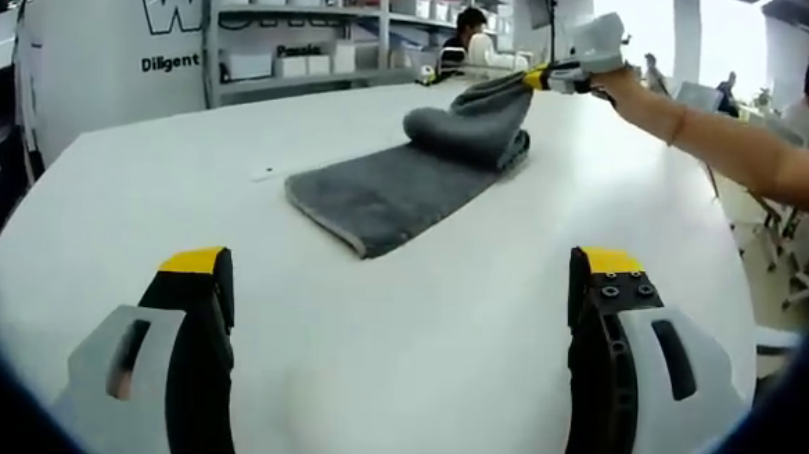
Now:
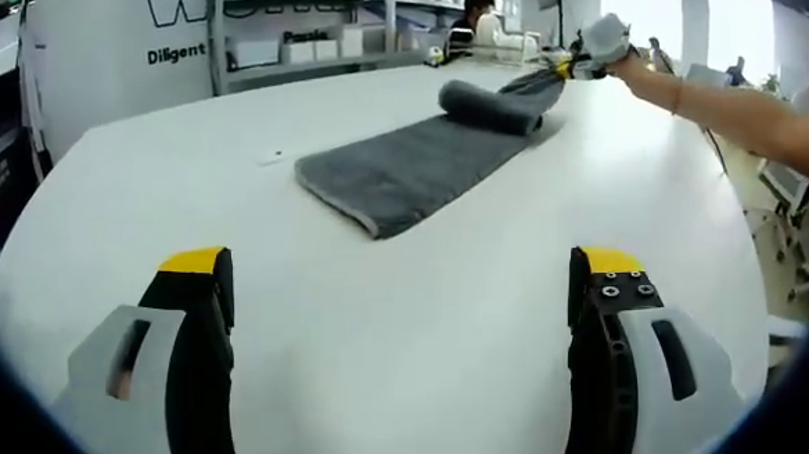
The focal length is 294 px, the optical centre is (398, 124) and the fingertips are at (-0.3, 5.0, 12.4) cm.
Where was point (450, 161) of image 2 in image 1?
[438, 182]
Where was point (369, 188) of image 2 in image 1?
[357, 208]
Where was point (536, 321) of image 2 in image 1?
[530, 334]
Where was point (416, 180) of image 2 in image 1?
[404, 201]
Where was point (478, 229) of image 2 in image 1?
[465, 249]
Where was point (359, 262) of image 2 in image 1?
[349, 279]
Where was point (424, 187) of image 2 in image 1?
[412, 208]
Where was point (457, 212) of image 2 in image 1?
[446, 232]
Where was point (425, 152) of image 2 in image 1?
[414, 173]
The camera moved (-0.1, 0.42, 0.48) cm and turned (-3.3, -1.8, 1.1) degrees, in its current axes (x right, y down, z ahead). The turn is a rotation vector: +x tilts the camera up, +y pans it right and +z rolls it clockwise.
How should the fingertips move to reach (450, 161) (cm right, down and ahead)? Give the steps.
Same point in image 1: (438, 182)
Lens distortion: small
Without the rotation = (438, 182) rotated by (3.3, 1.8, -1.1) degrees = (448, 164)
Parallax in y = 164 - 161 = 3 px, too small to triangulate
Depth by eye ≈ 34.6 cm
Right of the camera ≈ 6.3 cm
Down from the camera ≈ 4.4 cm
Offset = (right, down, depth) - fingertips = (6.3, 4.4, 34.6) - (-0.3, 5.0, 12.4) = (6.6, -0.6, 22.2) cm
Between the fingers? no
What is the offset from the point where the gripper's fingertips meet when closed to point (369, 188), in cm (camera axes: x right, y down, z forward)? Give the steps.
Same point in image 1: (357, 208)
Lens distortion: small
Without the rotation = (357, 208) rotated by (3.3, 1.8, -1.1) degrees = (368, 190)
Parallax in y = 190 - 188 = 2 px, too small to triangulate
Depth by eye ≈ 28.4 cm
Right of the camera ≈ -2.9 cm
Down from the camera ≈ 6.3 cm
Offset = (right, down, depth) - fingertips = (-2.9, 6.3, 28.4) - (-0.3, 5.0, 12.4) = (-2.6, 1.3, 16.0) cm
Between the fingers? no
